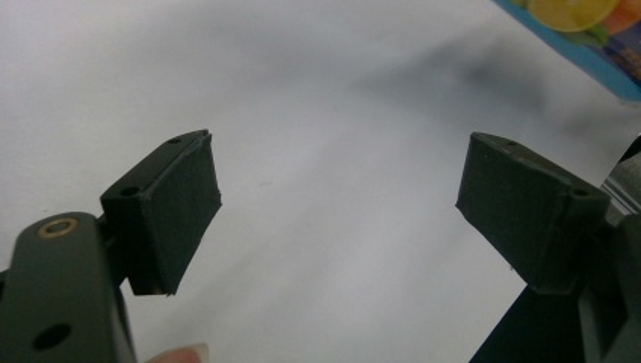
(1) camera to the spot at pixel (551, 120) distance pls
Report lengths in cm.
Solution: 24.9 cm
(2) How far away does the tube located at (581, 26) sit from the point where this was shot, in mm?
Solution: 147 mm
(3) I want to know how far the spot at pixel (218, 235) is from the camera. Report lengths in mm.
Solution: 155 mm
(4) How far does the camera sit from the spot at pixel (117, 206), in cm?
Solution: 6.8 cm
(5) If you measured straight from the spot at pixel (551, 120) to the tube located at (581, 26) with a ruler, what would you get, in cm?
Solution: 12.0 cm
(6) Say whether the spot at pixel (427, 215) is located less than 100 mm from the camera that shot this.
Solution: No
